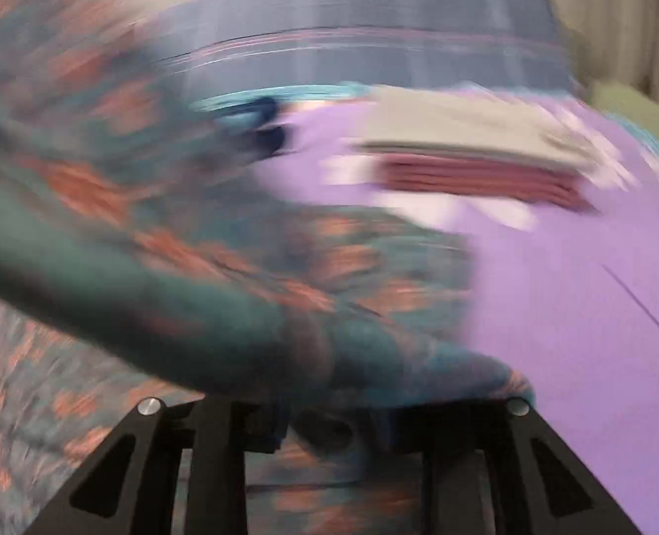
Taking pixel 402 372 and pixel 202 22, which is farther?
pixel 202 22

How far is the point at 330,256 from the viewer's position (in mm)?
179

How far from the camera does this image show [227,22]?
0.65 m

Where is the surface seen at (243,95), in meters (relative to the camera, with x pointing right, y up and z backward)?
(-0.222, 0.434, -0.661)

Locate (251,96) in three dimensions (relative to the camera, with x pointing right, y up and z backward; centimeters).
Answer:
(-19.7, 42.3, -65.2)

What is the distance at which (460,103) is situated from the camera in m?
0.28

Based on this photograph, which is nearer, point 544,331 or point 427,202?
point 544,331

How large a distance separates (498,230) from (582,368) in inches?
4.39

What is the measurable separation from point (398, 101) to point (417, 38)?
25.90 inches

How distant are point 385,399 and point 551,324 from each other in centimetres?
13.2

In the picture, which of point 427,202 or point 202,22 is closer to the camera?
point 427,202

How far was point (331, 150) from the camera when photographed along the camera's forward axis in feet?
1.02

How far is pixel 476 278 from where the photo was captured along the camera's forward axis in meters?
0.16

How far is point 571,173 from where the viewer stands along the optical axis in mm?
193

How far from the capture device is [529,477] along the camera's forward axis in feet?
0.14

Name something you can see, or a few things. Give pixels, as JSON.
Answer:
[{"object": "teal floral garment", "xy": [175, 255]}]

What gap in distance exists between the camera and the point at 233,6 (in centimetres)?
64.2

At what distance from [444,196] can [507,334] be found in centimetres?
12.3
